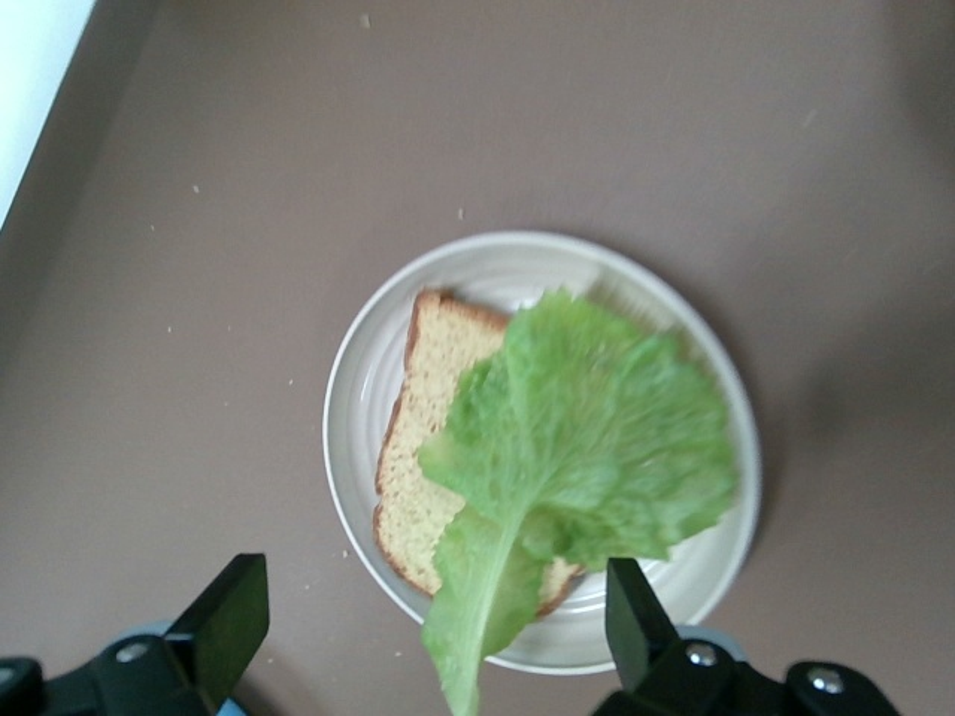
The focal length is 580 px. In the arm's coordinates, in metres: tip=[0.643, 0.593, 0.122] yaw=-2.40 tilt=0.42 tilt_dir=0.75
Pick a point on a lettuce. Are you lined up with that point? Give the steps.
Lettuce: at (585, 451)
Going straight down, the gripper lands at: (527, 489)
Gap right in the picture ≈ 0.021 m
Gap up in the picture ≈ 0.016 m
Picture right, in the arm's axes = (cos(yaw), sin(yaw)) = (cos(-2.40), sin(-2.40)) = (-0.737, -0.675)
Picture up, in the arm's axes = (-sin(yaw), cos(yaw)) = (0.675, -0.737)
Move = gap right · picture right + gap up · picture up = 0.021 · (-0.737, -0.675) + 0.016 · (0.675, -0.737) = (-0.005, -0.026) m
Target = tip + move = (0.643, 0.593) + (-0.005, -0.026) = (0.638, 0.567) m
Length of the move = √((-0.005)² + (-0.026)²) = 0.026 m
Lined up (within 0.02 m)? 0.026 ≥ 0.02, so no
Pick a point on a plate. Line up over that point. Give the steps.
Plate: at (502, 269)
Going straight down, the gripper lands at: (527, 489)
Gap right in the picture ≈ -0.022 m
Gap up in the picture ≈ 0.088 m
Picture right, in the arm's axes = (cos(yaw), sin(yaw)) = (cos(-2.40), sin(-2.40)) = (-0.737, -0.675)
Picture up, in the arm's axes = (-sin(yaw), cos(yaw)) = (0.675, -0.737)
Move = gap right · picture right + gap up · picture up = -0.022 · (-0.737, -0.675) + 0.088 · (0.675, -0.737) = (0.076, -0.050) m
Target = tip + move = (0.643, 0.593) + (0.076, -0.050) = (0.719, 0.543) m
Length of the move = √(0.076² + (-0.050)²) = 0.091 m
Lined up before moving (within 0.02 m)? 0.091 ≥ 0.02, so no
